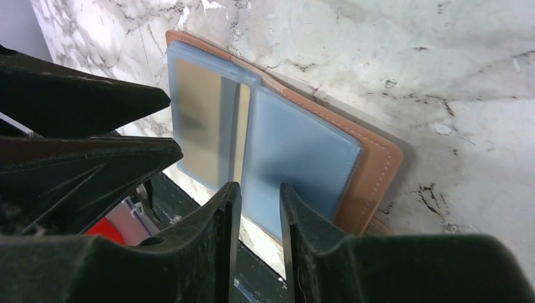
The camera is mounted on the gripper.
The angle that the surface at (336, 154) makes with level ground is 5°.
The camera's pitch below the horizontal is 39°.
